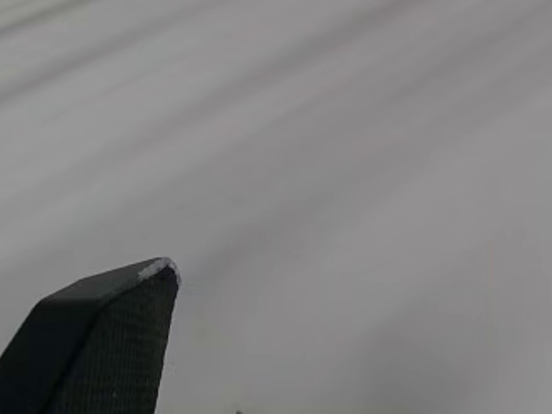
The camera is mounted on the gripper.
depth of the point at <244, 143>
Approx. 22.6 centimeters.
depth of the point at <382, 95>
Approx. 24.8 centimeters.
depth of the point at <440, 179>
Approx. 23.4 centimeters.
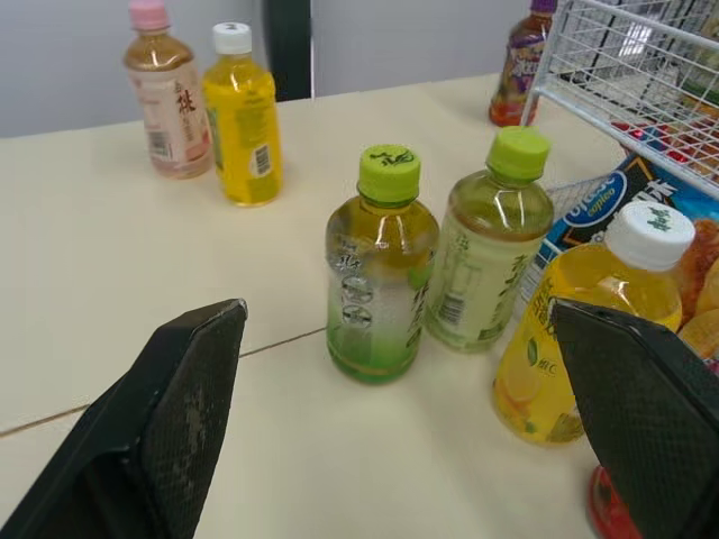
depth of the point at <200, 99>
Approx. 42.2 centimeters.
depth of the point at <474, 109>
Approx. 62.8 centimeters.
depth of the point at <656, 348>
Approx. 7.1 centimeters.
